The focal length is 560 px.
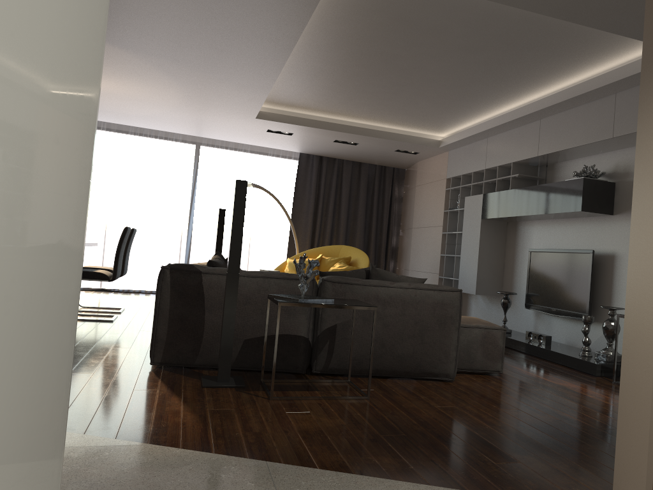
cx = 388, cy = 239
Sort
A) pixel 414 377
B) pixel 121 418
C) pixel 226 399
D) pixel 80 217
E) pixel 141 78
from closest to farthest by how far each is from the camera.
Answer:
pixel 80 217
pixel 121 418
pixel 226 399
pixel 414 377
pixel 141 78

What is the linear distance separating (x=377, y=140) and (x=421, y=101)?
5.17 feet

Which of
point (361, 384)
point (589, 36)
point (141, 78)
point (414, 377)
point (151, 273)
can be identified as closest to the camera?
point (361, 384)

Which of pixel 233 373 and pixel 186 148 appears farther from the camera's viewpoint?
pixel 186 148

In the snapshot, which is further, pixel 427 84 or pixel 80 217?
pixel 427 84

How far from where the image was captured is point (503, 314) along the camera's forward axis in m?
7.14

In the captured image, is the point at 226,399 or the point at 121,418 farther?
the point at 226,399

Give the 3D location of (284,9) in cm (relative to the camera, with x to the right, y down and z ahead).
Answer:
(-71, -158, 386)

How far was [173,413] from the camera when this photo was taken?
2.79 meters

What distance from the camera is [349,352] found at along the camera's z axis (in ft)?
12.8

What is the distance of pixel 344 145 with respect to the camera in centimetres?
841

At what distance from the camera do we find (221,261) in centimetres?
454

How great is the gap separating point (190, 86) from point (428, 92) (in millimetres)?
2537

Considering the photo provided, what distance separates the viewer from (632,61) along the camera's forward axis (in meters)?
4.71

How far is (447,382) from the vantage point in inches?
160

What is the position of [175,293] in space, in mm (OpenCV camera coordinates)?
(-1417, 358, 3740)

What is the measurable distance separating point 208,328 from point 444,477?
209cm

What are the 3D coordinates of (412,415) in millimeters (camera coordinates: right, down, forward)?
(136, 979, 3118)

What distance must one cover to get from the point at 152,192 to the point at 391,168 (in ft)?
13.2

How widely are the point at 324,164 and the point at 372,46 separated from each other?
4876 millimetres

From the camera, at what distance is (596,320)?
5.53m

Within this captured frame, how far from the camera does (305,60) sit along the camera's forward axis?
5.40 m

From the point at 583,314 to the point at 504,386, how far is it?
1.82 meters
